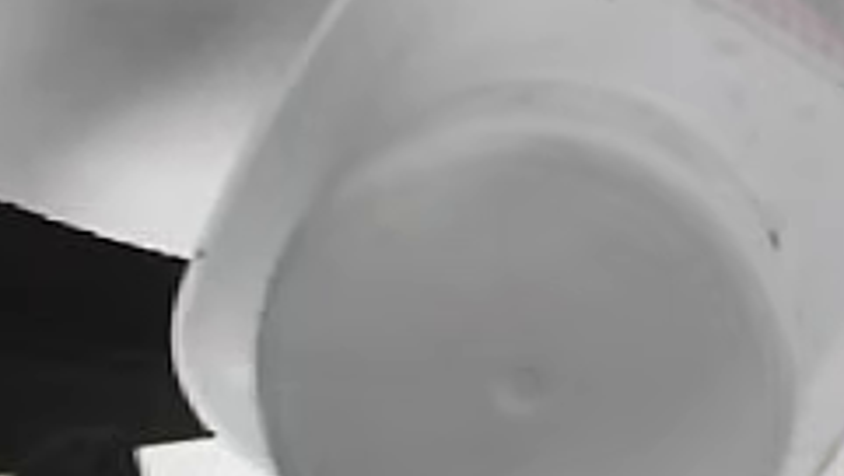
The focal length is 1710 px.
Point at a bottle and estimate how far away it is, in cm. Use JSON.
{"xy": [814, 166], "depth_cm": 14.2}
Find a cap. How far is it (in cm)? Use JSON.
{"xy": [527, 372], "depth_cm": 12.0}
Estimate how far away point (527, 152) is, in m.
0.120
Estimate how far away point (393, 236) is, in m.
0.120
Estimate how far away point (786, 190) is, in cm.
13.9
